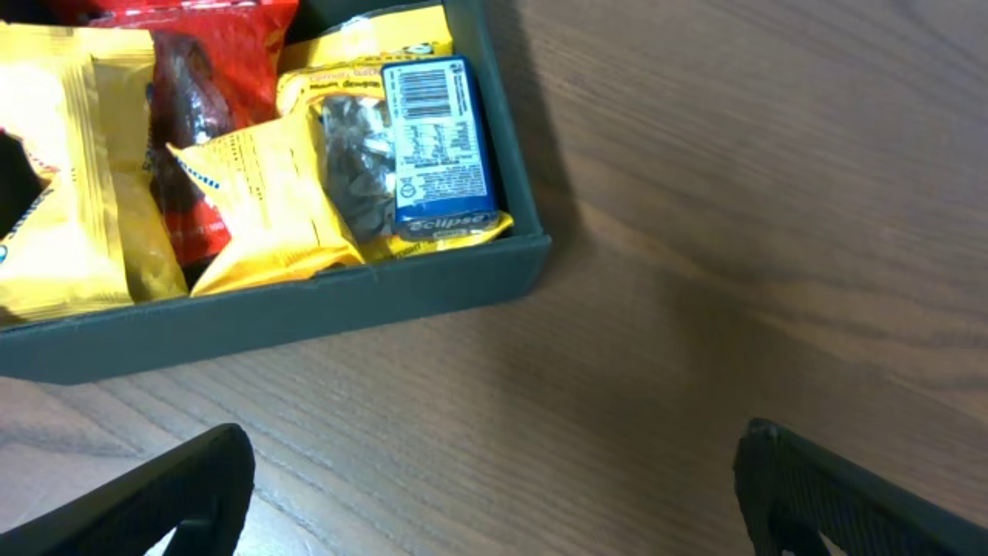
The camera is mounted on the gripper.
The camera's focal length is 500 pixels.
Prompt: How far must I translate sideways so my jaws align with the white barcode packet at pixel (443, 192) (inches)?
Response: Left: 0.7in

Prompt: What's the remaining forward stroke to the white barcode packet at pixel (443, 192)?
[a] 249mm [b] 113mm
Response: b

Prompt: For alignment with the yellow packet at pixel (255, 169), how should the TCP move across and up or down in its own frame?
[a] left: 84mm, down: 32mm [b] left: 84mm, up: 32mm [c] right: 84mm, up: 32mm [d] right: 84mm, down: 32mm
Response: b

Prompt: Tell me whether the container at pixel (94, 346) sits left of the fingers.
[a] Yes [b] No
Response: a

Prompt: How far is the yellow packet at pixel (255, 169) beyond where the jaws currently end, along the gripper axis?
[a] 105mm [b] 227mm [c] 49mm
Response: a

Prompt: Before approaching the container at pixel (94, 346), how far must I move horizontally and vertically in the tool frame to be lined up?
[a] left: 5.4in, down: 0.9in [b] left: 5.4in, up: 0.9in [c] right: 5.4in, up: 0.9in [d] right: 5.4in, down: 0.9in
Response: a

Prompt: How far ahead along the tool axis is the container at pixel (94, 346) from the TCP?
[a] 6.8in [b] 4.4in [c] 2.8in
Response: c

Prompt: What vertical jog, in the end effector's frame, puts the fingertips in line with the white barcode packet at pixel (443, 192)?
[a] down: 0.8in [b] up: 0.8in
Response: b

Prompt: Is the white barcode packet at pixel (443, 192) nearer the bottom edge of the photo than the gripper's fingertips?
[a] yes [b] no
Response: b

